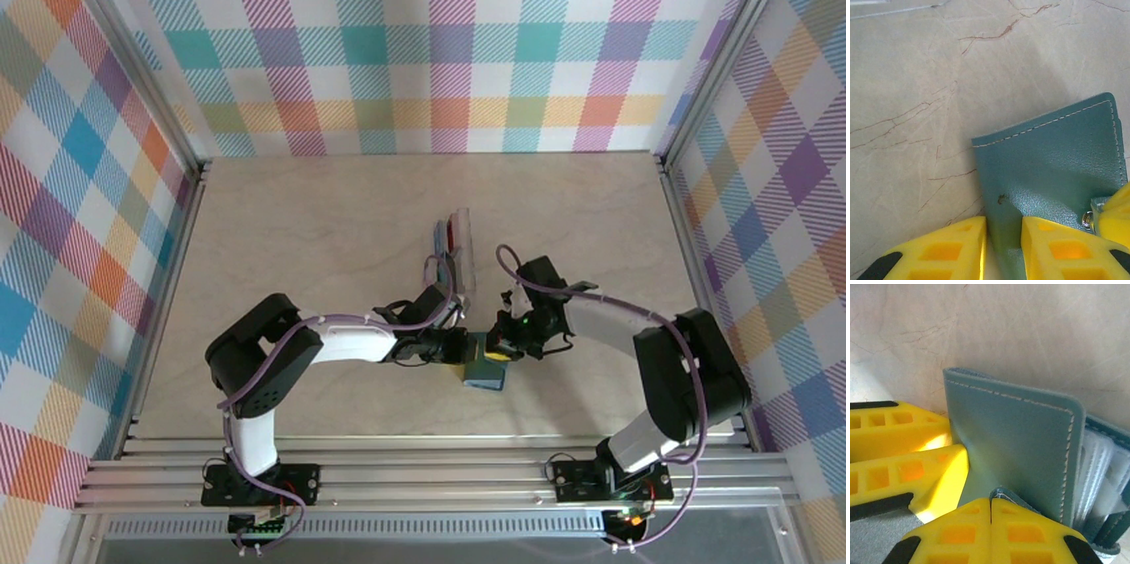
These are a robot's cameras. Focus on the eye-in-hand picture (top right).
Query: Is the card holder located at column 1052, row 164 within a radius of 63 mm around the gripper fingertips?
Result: yes
